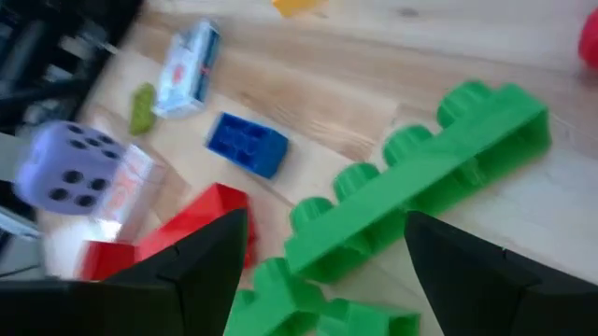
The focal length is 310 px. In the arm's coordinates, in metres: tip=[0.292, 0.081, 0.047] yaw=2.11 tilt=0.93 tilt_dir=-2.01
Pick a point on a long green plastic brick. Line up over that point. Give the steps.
Long green plastic brick: at (422, 178)
Where the gripper would land: (369, 233)
Gap right in the picture: about 0.026 m
Gap up in the picture: about 0.020 m
Picture right, in the arm's axes = (cos(yaw), sin(yaw)) = (cos(2.11), sin(2.11)) = (-0.513, 0.858)
Picture up, in the arm's axes = (-sin(yaw), cos(yaw)) = (-0.858, -0.513)
Move = gap right * picture right + gap up * picture up = 0.026 * (-0.513, 0.858) + 0.020 * (-0.858, -0.513) = (-0.030, 0.012) m
Goal = tip + move = (0.292, 0.081) + (-0.030, 0.012) = (0.262, 0.093) m
Distance to move = sqrt((-0.030)^2 + 0.012^2) = 0.032 m
Lined up already (within 0.02 m)? 0.032 >= 0.02, so no
